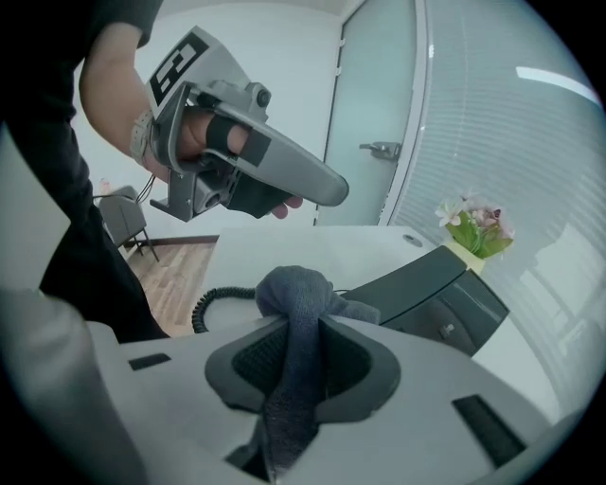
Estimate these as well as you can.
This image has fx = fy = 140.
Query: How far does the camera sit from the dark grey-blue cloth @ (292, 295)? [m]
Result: roughly 0.102 metres
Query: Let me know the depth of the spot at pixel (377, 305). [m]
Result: roughly 0.127 metres
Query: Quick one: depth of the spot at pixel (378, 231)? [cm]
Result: roughly 39.4 centimetres
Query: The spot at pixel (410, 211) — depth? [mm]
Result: roughly 490 millimetres
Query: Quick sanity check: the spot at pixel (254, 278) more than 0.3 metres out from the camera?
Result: no
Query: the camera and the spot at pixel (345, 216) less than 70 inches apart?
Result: yes
